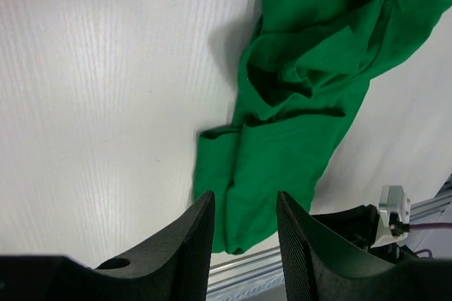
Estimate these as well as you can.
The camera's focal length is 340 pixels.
**Which way is the green cloth at (x=343, y=19) from the gripper, left or right?**
right

**What advance is still needed to bring the fingertips level with the green cloth at (x=343, y=19)?**
about 20 centimeters

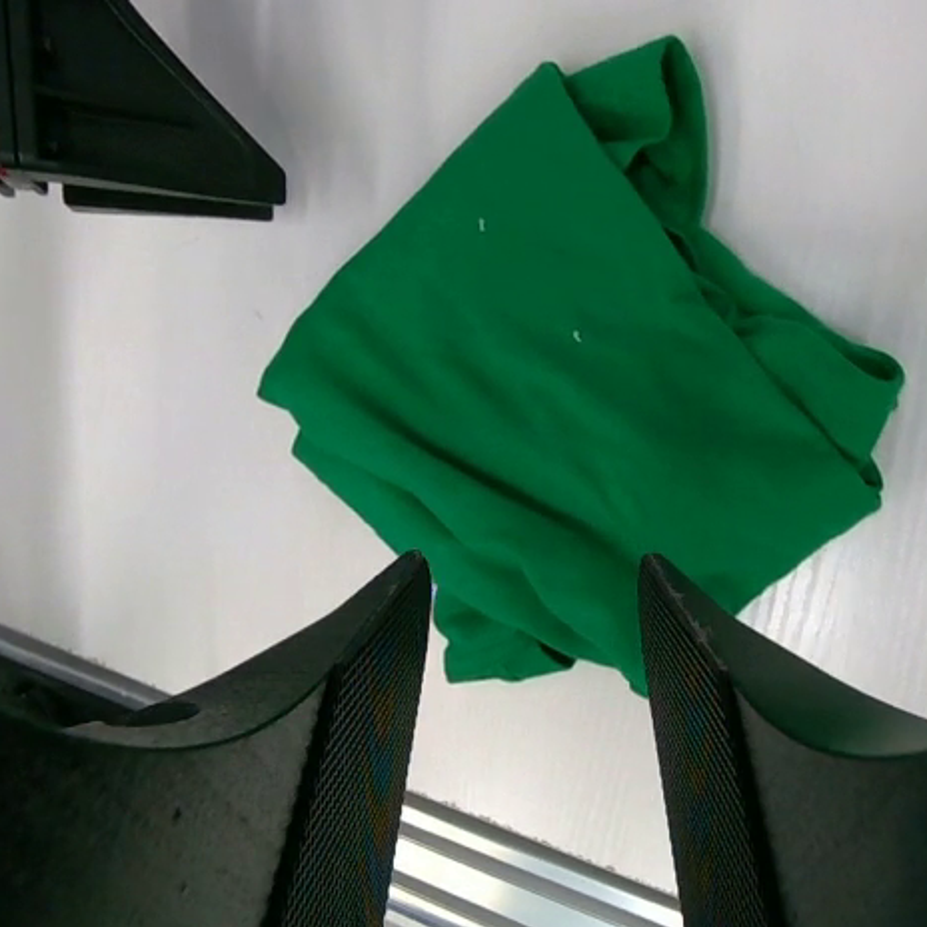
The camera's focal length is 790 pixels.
**What advance is still needed to bring the fingertips level with the green cloth at (x=544, y=380)?**
about 12 centimeters

